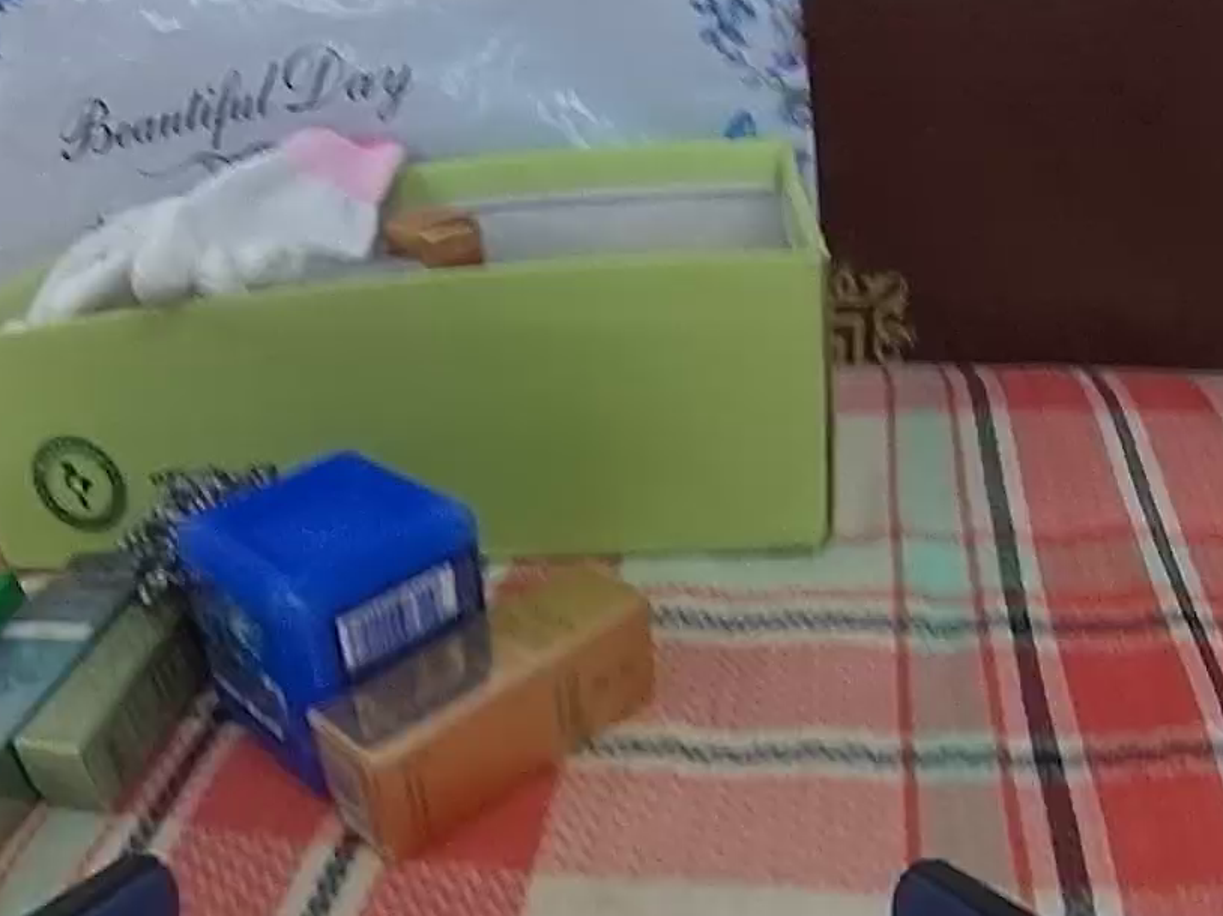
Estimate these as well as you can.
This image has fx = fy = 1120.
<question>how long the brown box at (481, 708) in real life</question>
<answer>3.3 inches or so.</answer>
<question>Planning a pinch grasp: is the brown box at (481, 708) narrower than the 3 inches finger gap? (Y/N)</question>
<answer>Y</answer>
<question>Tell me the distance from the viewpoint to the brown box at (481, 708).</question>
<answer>Maybe 9.2 inches.</answer>
